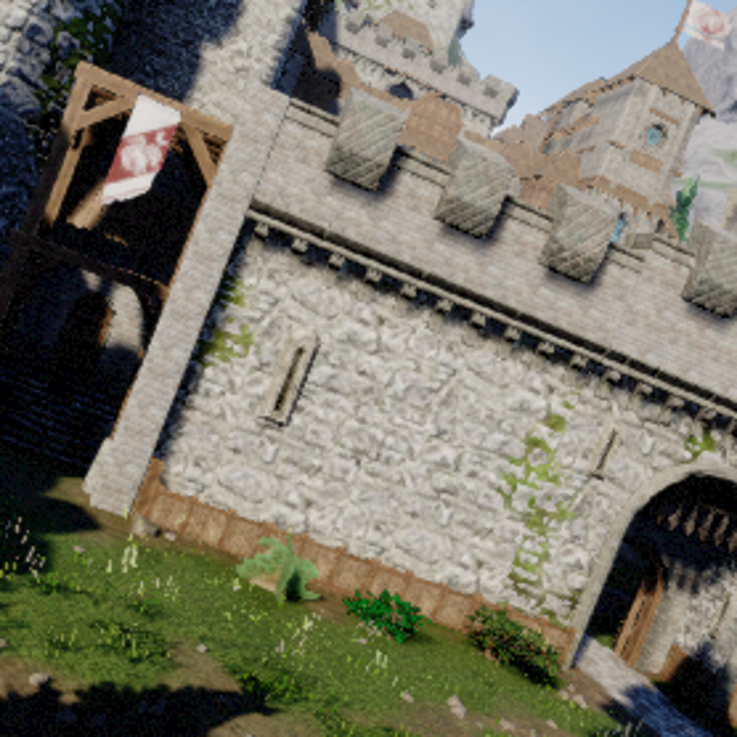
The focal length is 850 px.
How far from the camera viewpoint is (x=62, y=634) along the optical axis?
40.8 feet

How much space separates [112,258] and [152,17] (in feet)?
24.4

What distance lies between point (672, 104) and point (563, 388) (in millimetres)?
51775

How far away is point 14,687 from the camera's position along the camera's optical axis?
11.1m

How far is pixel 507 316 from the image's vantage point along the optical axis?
72.6ft

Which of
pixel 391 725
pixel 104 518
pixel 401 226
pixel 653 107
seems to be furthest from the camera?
pixel 653 107

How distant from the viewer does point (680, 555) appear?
27.5m

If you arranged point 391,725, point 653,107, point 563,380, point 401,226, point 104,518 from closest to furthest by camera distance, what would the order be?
point 391,725 < point 104,518 < point 401,226 < point 563,380 < point 653,107

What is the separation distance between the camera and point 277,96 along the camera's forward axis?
1986 cm

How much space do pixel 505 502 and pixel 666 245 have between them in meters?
7.93

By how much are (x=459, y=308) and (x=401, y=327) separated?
162cm

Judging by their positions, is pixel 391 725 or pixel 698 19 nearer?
pixel 391 725

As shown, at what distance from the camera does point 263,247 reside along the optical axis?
20.7 metres

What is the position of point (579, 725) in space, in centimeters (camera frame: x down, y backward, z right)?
(801, -1987, 463)

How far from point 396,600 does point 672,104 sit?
5710 cm

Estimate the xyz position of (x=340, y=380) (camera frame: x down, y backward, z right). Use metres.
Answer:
(0.28, -21.57, -0.80)

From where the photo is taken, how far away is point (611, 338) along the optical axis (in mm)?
22745

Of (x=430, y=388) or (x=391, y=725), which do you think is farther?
(x=430, y=388)

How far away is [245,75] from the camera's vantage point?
25906mm

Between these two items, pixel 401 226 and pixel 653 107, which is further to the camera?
pixel 653 107

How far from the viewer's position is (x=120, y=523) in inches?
766

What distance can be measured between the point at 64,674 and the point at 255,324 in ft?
34.8

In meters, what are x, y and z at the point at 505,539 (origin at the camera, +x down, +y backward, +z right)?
(4.54, -23.22, 3.52)
